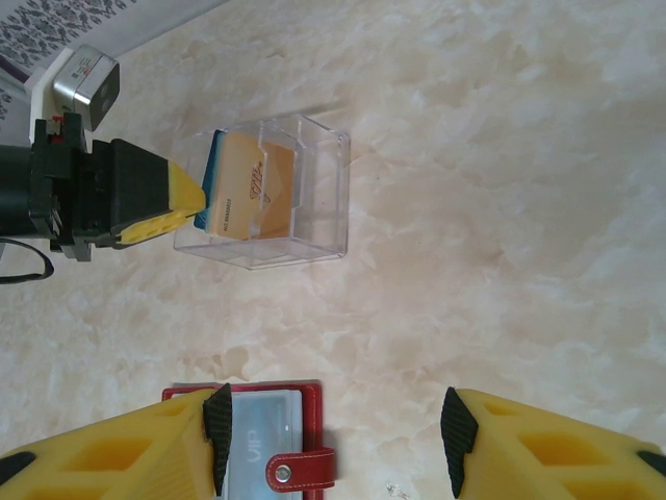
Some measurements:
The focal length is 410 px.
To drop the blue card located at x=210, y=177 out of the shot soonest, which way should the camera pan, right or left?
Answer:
right
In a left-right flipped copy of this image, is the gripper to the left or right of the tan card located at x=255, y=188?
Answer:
left
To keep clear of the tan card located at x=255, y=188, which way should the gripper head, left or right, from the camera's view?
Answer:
right
